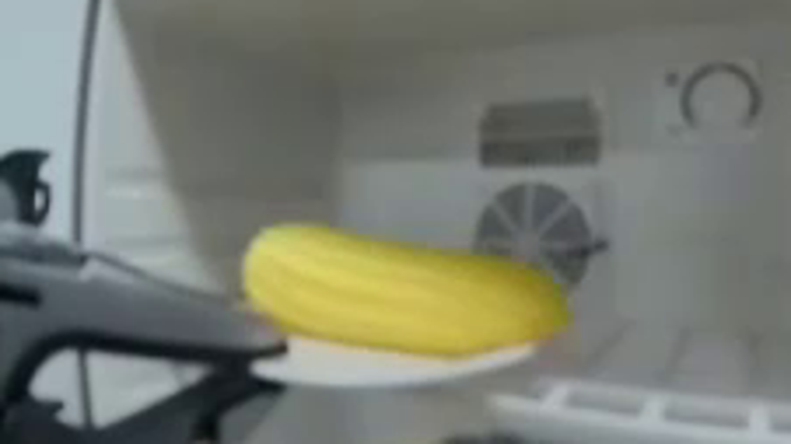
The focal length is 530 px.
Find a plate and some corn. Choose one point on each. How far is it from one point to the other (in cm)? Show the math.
Plate: at (397, 361), depth: about 19.0 cm
Corn: at (397, 291), depth: about 20.9 cm
Gap in the image plane: about 2.3 cm
Depth gap = 20.9 - 19.0 = 1.9 cm
Straight-line distance = sqrt(gap in the image plane^2 + depth gap^2) = sqrt(2.3^2 + 1.9^2) = 3.0 cm
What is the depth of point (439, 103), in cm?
38.0
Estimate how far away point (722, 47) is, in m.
0.293
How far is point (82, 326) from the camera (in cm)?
12.0
